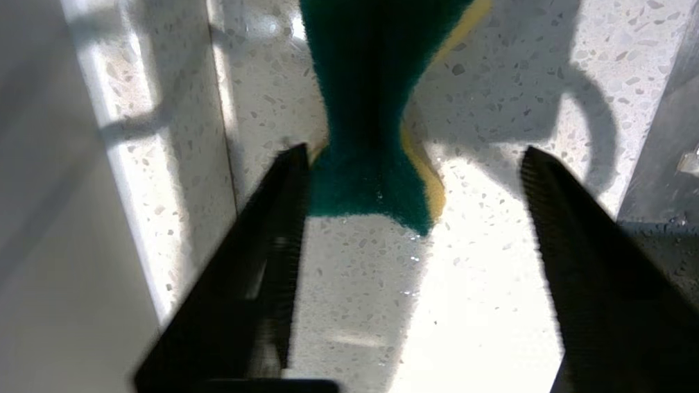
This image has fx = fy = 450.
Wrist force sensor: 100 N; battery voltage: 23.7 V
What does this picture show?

A green and yellow sponge-like item lies on a pale speckled countertop in bright light, with dark gripper fingers in the foreground.

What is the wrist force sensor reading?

100 N

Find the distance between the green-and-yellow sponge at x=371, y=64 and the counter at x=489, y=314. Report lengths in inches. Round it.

5

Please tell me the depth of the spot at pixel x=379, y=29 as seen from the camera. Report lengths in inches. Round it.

5

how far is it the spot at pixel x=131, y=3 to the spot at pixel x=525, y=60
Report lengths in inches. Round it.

4

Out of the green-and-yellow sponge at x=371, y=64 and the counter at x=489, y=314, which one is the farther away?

counter

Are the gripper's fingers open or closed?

Open

